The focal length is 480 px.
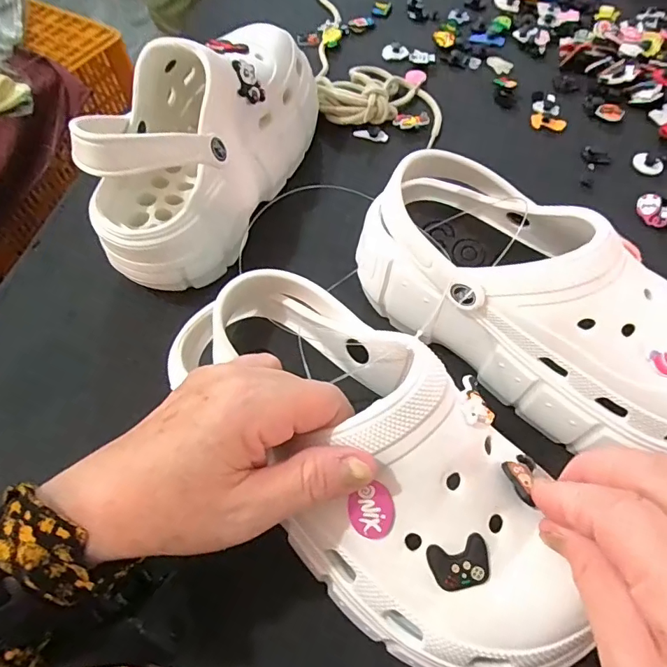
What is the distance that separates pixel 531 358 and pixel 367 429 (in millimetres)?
128

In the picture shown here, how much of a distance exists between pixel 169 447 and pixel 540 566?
158mm

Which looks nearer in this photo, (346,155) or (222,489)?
(222,489)

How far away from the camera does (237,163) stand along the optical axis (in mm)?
350

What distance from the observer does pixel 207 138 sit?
323mm

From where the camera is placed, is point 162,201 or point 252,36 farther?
point 252,36

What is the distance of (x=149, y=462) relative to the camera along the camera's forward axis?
0.578ft

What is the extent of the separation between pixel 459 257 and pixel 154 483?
0.228m

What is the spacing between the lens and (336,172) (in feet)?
1.423

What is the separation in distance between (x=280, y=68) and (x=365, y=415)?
313 millimetres

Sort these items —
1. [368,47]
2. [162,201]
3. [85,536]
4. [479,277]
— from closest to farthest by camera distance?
[85,536], [479,277], [162,201], [368,47]

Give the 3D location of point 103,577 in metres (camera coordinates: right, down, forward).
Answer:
(-0.090, 0.095, 0.186)

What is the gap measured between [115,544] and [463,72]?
531mm

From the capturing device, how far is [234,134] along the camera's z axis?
1.135ft

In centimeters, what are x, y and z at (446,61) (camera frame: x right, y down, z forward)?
(12.1, -29.3, 51.2)

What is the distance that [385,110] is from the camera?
1.485ft

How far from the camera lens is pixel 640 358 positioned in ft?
0.787

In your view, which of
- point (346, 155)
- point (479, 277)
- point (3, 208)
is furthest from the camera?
point (3, 208)

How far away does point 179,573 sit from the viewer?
232mm

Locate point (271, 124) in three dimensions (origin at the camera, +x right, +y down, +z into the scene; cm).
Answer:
(-4.9, -16.6, 37.9)

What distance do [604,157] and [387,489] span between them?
39.9 cm

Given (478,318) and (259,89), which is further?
(259,89)

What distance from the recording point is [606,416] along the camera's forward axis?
0.261 metres
